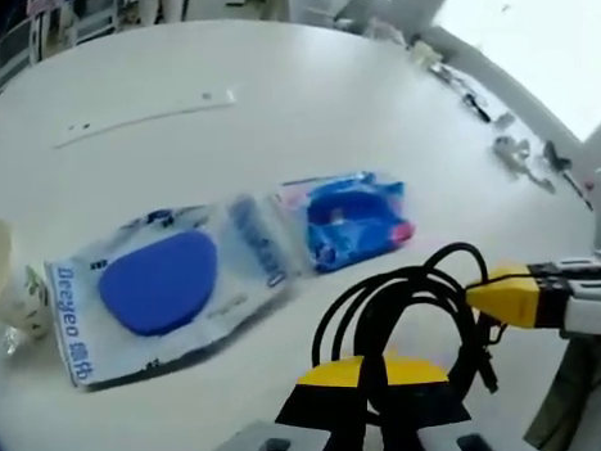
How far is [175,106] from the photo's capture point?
34.7 cm

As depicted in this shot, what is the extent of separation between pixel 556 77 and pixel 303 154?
2.221 m

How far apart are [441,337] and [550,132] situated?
2114mm

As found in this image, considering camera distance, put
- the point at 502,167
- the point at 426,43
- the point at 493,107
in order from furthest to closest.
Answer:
the point at 426,43, the point at 493,107, the point at 502,167

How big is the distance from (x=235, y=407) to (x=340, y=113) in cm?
43.1

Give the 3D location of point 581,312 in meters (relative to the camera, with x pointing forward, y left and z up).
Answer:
(0.082, -0.149, -0.047)

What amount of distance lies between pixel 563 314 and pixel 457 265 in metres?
0.203

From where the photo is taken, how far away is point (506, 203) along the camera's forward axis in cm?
42.2

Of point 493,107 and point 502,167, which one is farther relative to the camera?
point 493,107

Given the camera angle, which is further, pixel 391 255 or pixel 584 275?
pixel 391 255

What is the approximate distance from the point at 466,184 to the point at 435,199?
0.387 feet

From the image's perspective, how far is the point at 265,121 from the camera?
1.200ft

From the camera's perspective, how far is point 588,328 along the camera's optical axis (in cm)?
7.7

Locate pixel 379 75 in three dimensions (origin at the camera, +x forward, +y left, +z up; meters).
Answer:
(0.633, -0.190, 0.409)

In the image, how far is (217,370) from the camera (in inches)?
6.89

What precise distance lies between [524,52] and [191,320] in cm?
249.4

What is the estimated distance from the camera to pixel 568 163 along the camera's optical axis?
755 millimetres

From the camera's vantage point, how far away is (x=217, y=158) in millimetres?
301

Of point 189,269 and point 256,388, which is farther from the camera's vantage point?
point 189,269

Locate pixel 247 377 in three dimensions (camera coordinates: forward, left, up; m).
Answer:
(0.177, 0.045, -0.109)

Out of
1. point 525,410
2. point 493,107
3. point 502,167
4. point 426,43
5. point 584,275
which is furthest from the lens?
point 426,43

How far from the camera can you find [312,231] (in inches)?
9.92

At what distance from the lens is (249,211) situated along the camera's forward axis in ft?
0.790
